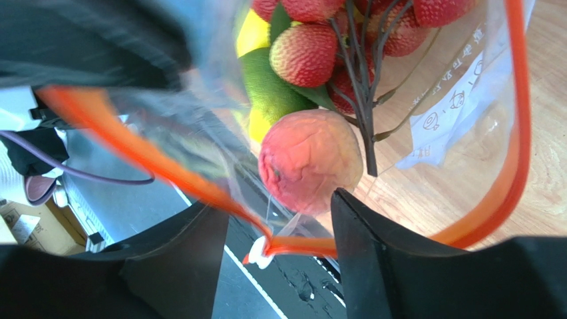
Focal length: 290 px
### Does pixel [497, 103] appear closer to the camera than pixel [209, 296] in this picture?
No.

### Could you estimate how far pixel [367, 177] is from the camera? Tell me briefly.
28.1 cm or so.

### From the camera, how far is pixel [369, 264]? Tell me briefly.
It's roughly 8.1 cm from the lens.

### between pixel [42, 104] and pixel [292, 37] which is further from camera
Tell me briefly.
Pixel [42, 104] sits farther back.

### Depth reading at pixel [515, 129]? Tell me briefly.
About 20.5 cm from the camera.

### Estimate how far pixel [369, 264] lies from pixel [42, 104] in the physical scene. Tell me briefly.
My estimate is 40.6 cm.

